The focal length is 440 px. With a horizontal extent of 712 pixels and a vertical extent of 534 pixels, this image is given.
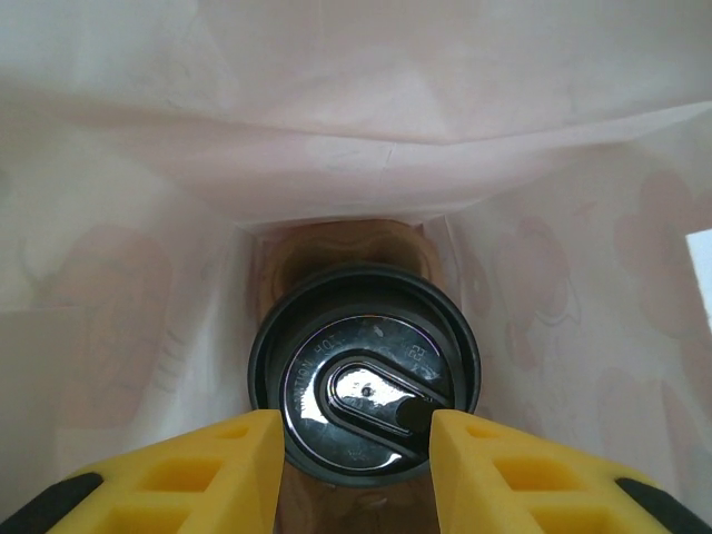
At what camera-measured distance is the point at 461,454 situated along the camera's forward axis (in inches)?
2.80

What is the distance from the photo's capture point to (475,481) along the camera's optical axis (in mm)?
63

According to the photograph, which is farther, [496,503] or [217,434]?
[217,434]

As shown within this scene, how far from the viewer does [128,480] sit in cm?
6.3

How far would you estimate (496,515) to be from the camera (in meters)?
0.06

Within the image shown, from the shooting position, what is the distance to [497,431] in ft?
0.26

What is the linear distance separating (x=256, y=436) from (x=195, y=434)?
0.45 inches

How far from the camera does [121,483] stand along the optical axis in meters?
0.06

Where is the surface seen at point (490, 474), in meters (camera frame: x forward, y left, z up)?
(0.064, -0.021, -0.031)

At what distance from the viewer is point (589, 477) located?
0.207ft

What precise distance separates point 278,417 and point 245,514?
0.02 meters

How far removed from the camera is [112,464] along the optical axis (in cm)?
6.7

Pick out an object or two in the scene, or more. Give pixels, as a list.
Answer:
- takeout coffee (365, 373)

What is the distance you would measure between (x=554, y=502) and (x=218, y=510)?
0.145 feet

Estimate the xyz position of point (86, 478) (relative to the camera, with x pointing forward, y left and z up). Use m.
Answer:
(0.063, 0.038, -0.031)
